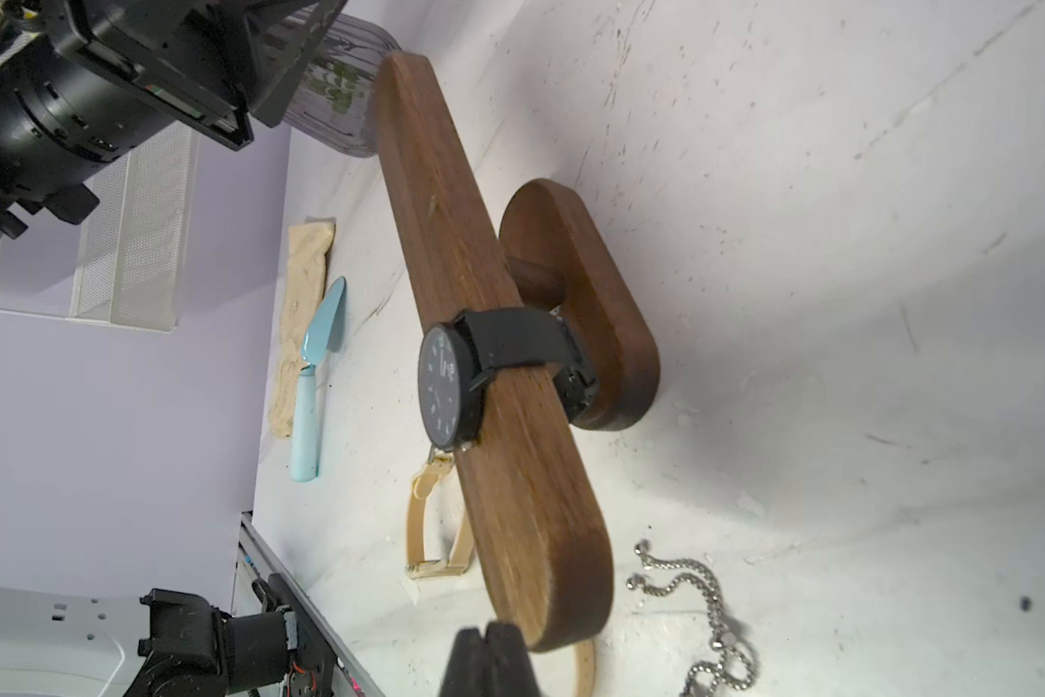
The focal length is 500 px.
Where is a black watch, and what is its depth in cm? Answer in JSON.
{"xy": [474, 345], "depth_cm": 15.7}
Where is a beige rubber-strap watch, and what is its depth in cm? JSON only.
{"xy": [425, 567], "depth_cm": 28.5}
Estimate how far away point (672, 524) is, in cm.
19.6
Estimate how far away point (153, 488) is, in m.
0.716
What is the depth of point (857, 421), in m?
0.151
